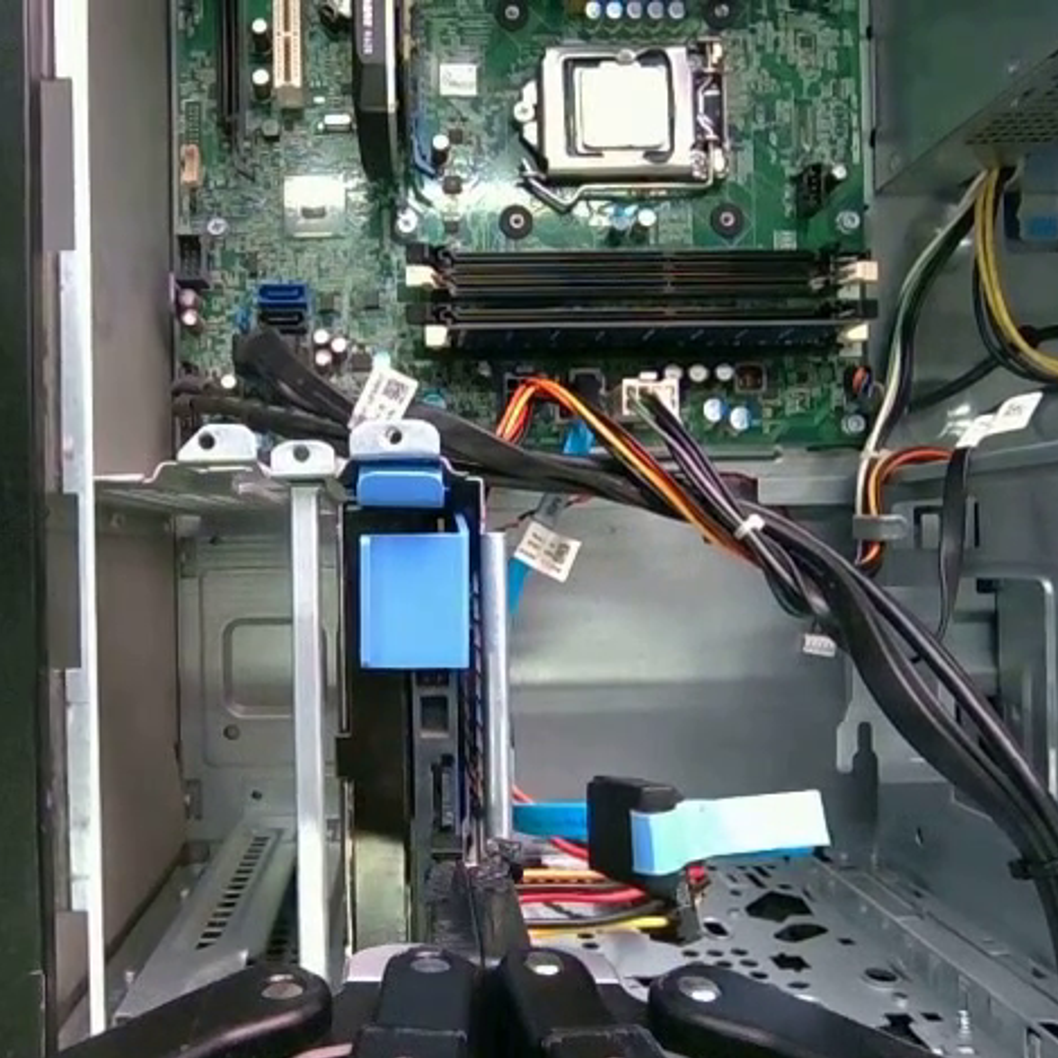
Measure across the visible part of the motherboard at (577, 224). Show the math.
Real span ≈ 24.1 cm
Edge pixels: (179, 224), (862, 224)
Span in the image = 862 − 179 = 683 px
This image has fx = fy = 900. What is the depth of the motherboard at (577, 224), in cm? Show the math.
Distance = focal length × real span ÷ span in the image = 900 × 24.1 ÷ 683 = 31.8 cm
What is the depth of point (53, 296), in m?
0.16
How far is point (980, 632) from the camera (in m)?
0.32
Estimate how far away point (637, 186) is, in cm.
31.1
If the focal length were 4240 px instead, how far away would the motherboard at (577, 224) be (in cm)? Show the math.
Distance = focal length × real span ÷ span in the image = 4240 × 24.1 ÷ 683 = 149.6 cm
